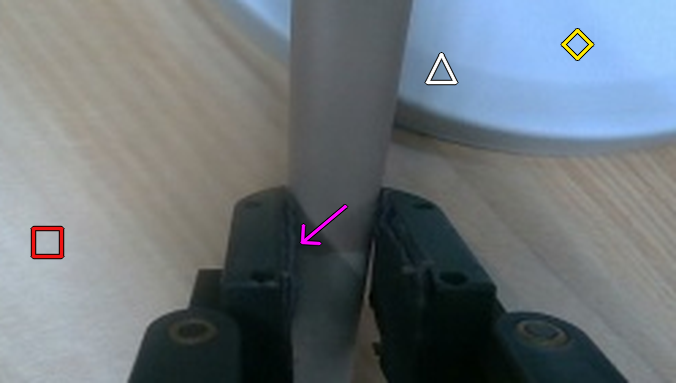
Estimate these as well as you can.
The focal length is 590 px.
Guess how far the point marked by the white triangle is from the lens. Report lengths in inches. 5.2 inches
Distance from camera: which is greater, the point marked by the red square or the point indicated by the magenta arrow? the point marked by the red square
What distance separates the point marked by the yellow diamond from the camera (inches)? 5.4 inches
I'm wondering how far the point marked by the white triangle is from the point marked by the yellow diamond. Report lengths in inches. 1.2 inches
